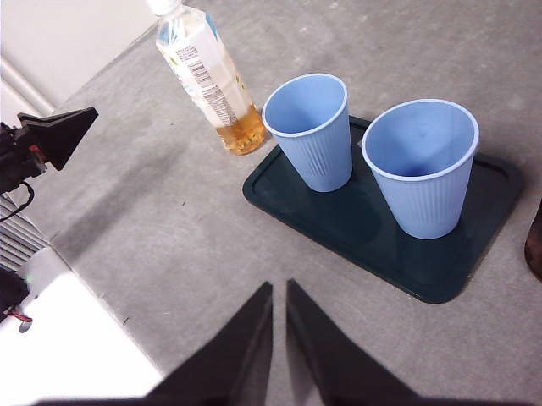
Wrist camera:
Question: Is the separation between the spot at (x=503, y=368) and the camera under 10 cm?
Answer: No

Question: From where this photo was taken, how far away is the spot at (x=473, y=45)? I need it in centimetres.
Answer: It's 48.1 cm away.

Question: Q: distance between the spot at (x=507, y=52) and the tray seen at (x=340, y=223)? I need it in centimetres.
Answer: They're about 29.4 cm apart.

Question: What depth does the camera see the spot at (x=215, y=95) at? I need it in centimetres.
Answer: 42.7 cm from the camera.

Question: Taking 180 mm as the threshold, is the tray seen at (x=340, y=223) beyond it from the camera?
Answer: Yes

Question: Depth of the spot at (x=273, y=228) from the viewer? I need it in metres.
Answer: It's about 0.428 m away.

